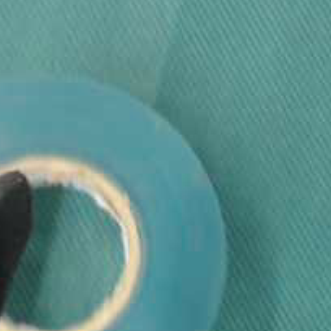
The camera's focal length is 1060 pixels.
i need the depth for the teal tape roll at pixel (x=54, y=254)
In meters, please. Just the number. Answer: 0.23
i need the depth for the point at (x=313, y=198)
In meters, please. Just the number. Answer: 0.23
i need the depth for the point at (x=135, y=86)
In meters, please. Just the number. Answer: 0.23
